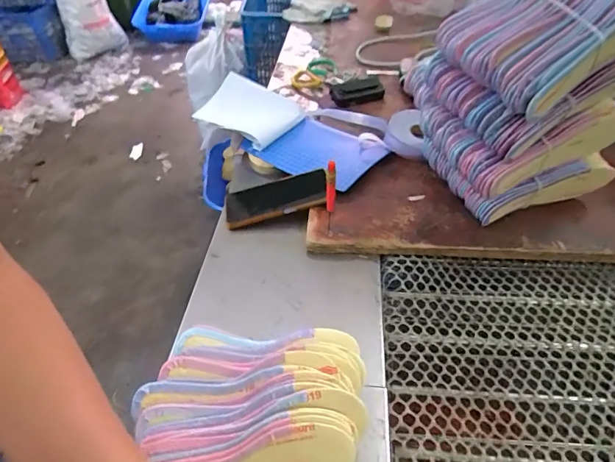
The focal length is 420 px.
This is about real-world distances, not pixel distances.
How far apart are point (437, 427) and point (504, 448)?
65 millimetres

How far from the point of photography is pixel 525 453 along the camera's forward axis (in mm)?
405

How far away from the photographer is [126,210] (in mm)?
1968

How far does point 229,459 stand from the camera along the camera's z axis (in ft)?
1.163

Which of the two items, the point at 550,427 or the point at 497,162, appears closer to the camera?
the point at 550,427

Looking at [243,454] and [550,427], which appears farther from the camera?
[550,427]

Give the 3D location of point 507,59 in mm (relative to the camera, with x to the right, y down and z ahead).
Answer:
(218, -186, 461)

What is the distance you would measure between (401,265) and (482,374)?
16.1 centimetres

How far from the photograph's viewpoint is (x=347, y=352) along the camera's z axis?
41.9 cm

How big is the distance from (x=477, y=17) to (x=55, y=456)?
592mm

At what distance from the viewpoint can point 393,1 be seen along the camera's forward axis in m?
1.278

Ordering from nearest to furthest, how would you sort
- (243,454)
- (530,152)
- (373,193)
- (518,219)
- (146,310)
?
1. (243,454)
2. (530,152)
3. (518,219)
4. (373,193)
5. (146,310)

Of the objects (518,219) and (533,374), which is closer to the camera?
(533,374)

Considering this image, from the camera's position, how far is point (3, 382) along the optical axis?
24.1 cm

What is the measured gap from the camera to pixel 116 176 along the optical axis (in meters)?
2.135

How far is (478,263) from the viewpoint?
23.36 inches

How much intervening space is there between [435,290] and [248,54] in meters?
1.702

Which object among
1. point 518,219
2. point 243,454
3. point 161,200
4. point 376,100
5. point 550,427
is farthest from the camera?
point 161,200

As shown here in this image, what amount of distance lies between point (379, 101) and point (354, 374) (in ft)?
1.924

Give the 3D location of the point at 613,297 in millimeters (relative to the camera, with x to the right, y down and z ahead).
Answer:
(382, 83, 529)

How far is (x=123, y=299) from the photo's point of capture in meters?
1.530

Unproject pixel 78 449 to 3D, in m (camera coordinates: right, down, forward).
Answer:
(-0.126, 0.120, 0.234)

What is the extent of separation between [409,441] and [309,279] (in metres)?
0.225
